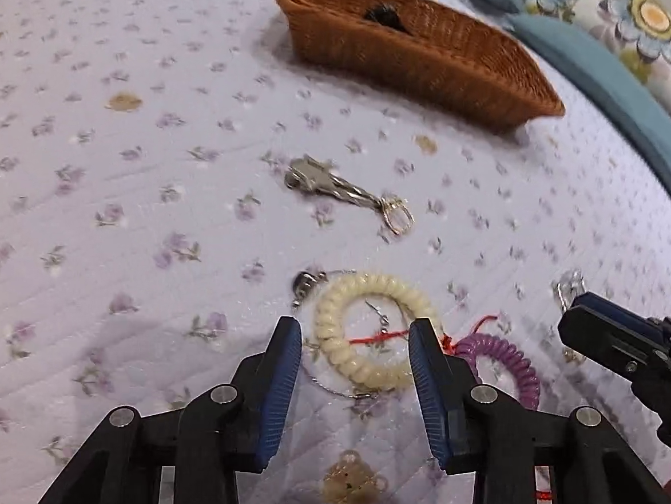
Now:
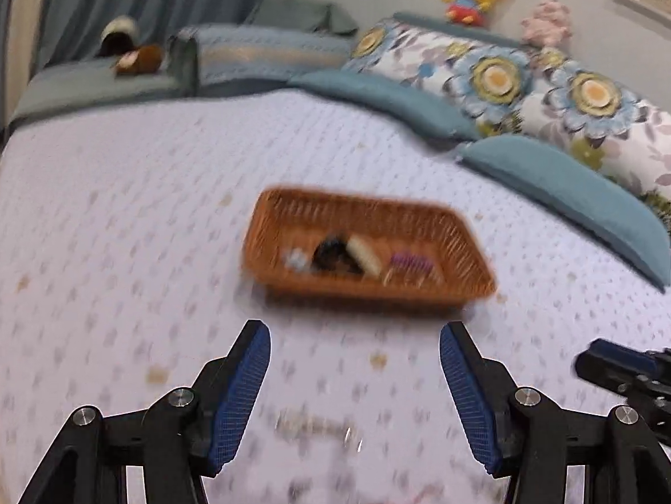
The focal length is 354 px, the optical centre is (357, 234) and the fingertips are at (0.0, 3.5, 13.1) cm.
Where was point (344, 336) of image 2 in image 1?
[386, 107]
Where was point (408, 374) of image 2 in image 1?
[465, 170]
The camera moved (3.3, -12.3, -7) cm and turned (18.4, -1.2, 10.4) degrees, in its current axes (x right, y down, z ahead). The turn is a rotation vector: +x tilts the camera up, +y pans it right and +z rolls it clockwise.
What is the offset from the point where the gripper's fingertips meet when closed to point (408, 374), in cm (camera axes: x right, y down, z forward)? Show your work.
Same point in image 1: (465, 170)
Lens distortion: too large to triangulate
Depth by eye ~ 33.8 cm
Right of the camera ~ 5.2 cm
Down from the camera ~ 14.2 cm
From the fingertips = (right, down, depth) - fingertips = (5.2, 14.2, 33.8) - (0.0, 3.5, 13.1) = (5.2, 10.7, 20.7) cm
Between the fingers? no
